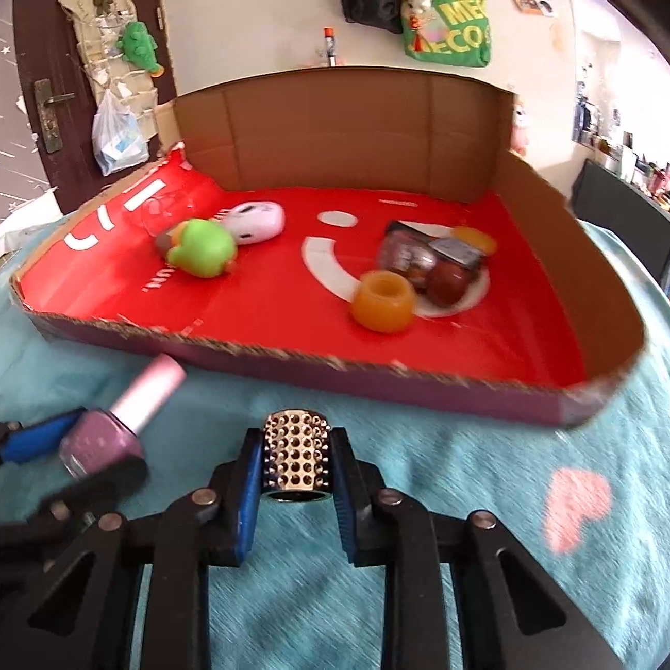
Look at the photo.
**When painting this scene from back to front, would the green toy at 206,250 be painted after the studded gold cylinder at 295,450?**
No.

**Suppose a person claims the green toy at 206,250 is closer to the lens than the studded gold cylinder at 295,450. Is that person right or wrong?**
Wrong.

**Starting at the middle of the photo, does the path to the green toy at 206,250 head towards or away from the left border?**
Towards.

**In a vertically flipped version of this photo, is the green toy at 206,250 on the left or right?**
Left.

